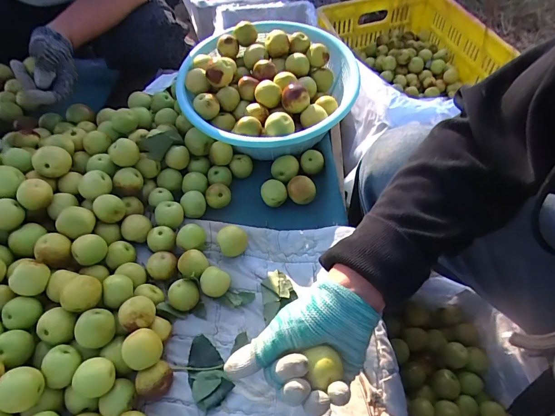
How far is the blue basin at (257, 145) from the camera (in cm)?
56.3
